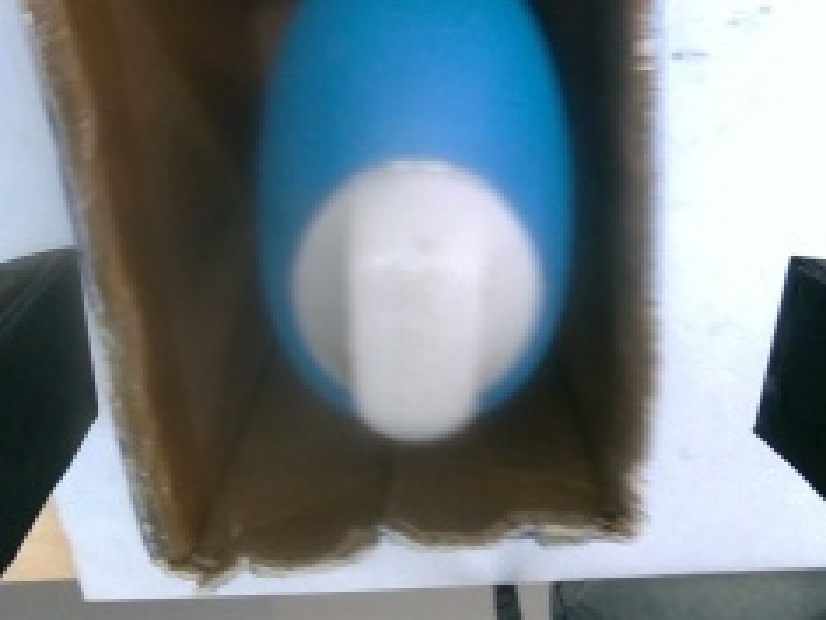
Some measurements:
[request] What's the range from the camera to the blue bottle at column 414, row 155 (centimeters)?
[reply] The depth is 10.0cm.
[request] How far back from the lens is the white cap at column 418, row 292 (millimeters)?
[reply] The depth is 91mm.
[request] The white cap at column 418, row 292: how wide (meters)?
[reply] That'd be about 0.032m.
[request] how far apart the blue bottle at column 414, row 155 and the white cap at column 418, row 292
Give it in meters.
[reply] Around 0.020m, point to point.
